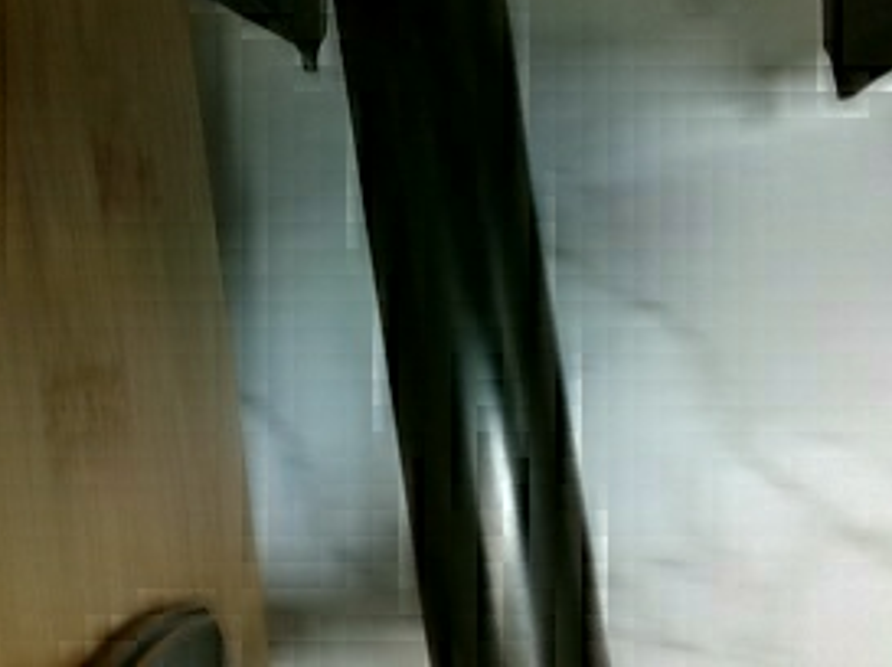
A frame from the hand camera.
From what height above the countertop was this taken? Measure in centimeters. 21.1 centimetres
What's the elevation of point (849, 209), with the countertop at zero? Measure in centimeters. 0.0 centimetres
